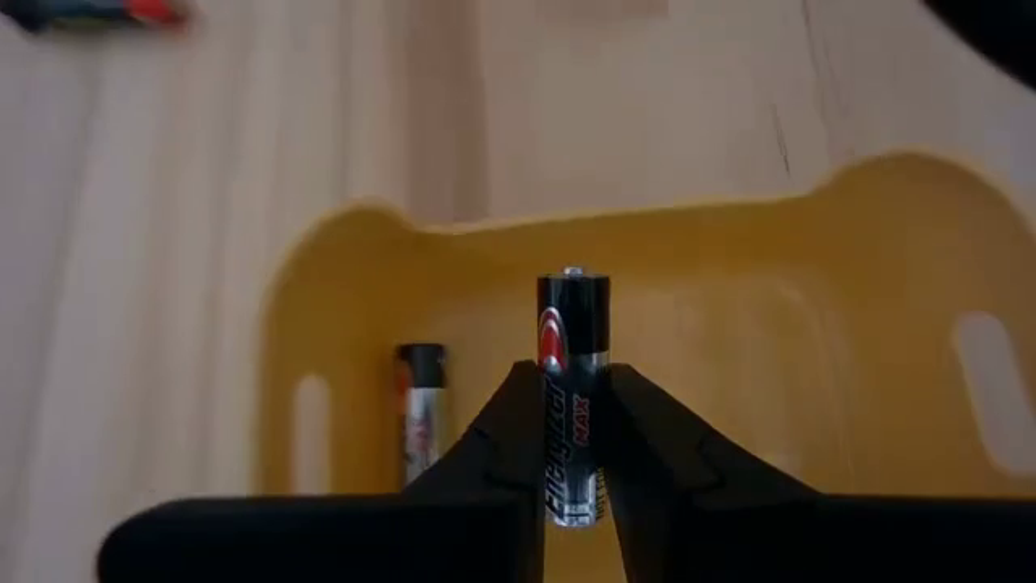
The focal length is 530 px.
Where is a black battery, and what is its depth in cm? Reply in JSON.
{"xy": [575, 381], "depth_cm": 9.3}
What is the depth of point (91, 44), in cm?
19.4
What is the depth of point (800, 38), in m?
0.175
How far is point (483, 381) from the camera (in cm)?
15.3
